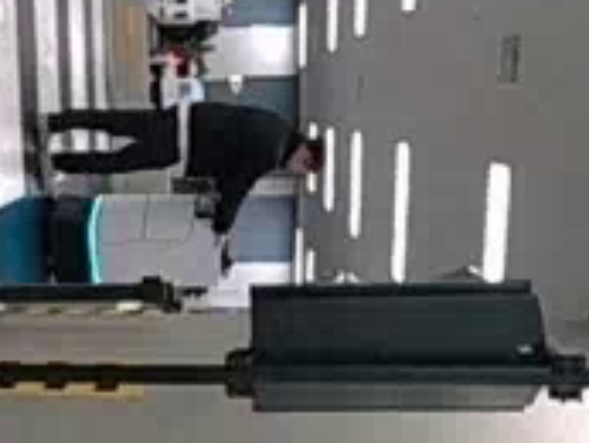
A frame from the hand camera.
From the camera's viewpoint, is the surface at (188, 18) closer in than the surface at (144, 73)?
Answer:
No.
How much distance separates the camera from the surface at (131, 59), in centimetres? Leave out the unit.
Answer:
765
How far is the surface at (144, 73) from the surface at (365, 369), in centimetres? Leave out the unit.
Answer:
710
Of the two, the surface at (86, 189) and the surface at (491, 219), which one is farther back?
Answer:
surface at (86, 189)
